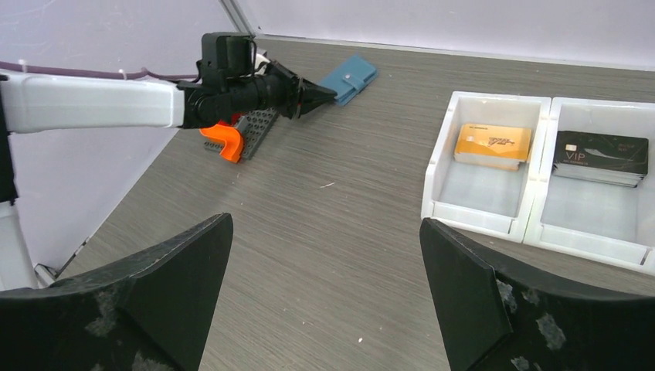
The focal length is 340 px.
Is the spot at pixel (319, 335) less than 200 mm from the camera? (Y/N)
N
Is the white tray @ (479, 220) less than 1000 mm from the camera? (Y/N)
Y
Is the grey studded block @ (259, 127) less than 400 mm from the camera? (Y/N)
N
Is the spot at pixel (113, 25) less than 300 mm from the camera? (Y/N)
N
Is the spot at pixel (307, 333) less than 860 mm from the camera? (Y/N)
Y
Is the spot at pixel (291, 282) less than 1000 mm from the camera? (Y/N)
Y
